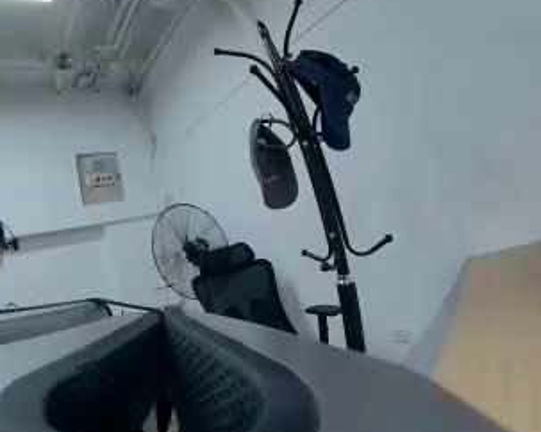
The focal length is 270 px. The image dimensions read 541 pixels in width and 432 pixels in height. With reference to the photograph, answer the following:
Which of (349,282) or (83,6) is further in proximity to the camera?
(83,6)

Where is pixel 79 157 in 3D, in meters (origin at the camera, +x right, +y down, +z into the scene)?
(-1.999, -0.600, 2.332)

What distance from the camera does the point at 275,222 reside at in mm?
2054

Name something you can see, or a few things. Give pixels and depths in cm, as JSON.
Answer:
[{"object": "coat rack", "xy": [316, 190], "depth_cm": 77.6}]

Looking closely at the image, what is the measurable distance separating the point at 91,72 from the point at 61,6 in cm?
88.7

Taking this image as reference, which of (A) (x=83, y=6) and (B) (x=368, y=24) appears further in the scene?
(A) (x=83, y=6)

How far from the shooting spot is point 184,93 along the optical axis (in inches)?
95.79

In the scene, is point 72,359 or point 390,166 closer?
point 72,359

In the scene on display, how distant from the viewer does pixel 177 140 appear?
2643 mm

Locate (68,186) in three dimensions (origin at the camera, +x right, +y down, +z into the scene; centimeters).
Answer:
(-203.3, -26.3, 222.6)

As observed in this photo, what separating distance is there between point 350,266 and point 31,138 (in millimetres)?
3095

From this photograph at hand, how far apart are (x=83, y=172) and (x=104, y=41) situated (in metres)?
1.451

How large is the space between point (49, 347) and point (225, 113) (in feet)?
7.514

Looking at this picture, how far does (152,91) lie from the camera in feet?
9.179

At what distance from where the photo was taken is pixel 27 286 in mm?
1868

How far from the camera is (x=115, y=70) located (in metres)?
2.465

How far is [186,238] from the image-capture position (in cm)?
226.0

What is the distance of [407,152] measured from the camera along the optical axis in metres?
1.390
